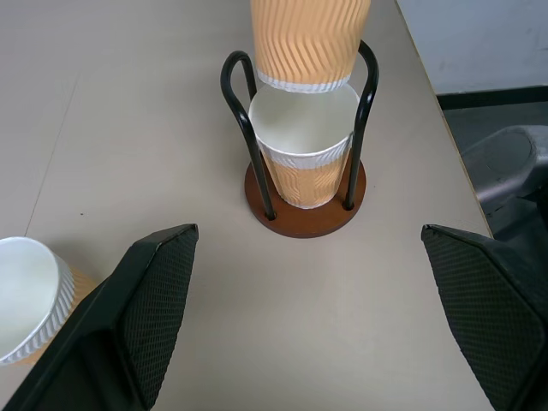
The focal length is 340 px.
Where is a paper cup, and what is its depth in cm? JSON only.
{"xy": [306, 38], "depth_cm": 14.8}
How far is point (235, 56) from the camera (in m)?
0.20
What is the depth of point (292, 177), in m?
0.23
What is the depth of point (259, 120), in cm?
22.5
